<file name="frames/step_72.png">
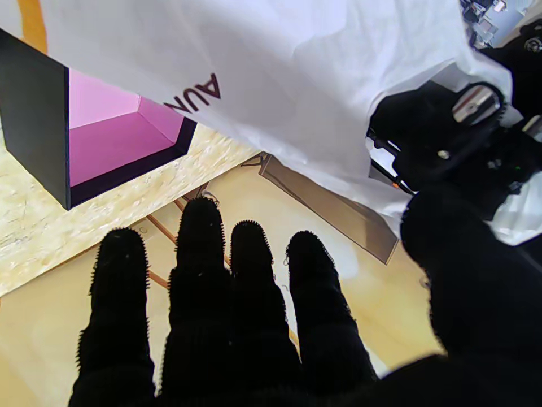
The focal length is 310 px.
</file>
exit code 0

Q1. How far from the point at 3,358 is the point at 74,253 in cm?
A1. 14.3 cm

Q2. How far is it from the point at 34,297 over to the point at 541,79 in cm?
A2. 54.6 cm

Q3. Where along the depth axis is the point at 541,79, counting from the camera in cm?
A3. 16.1 cm

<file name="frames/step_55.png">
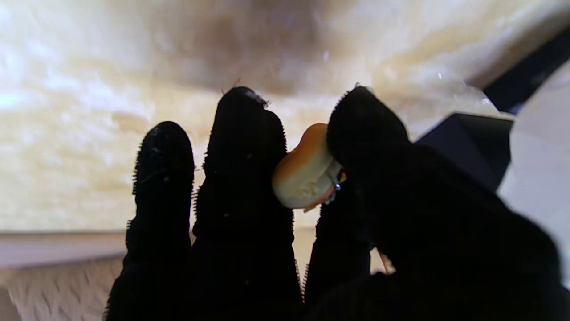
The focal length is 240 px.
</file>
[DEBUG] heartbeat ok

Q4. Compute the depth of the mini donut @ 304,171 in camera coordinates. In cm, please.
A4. 9.7 cm

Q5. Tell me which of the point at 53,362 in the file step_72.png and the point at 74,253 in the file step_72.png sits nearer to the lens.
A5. The point at 53,362 in the file step_72.png

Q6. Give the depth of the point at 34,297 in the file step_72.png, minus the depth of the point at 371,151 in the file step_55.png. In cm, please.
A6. 33.4 cm

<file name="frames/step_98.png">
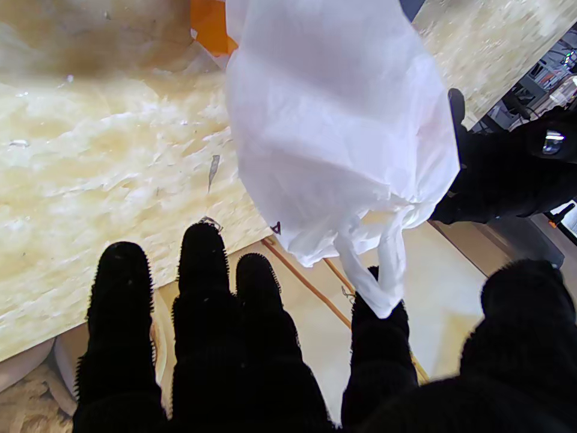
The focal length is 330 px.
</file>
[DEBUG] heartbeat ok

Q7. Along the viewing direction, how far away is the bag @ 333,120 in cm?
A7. 10.8 cm

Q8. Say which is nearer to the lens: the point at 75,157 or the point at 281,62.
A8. The point at 281,62

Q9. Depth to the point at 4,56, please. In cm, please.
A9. 16.4 cm

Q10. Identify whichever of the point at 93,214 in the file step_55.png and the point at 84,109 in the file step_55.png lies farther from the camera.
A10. The point at 93,214 in the file step_55.png

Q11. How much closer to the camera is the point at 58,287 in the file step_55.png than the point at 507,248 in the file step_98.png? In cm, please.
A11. 47.1 cm

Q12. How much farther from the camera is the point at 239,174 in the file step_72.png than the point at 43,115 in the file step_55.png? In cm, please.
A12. 58.3 cm

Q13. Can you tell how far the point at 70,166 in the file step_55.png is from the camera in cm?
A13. 22.8 cm

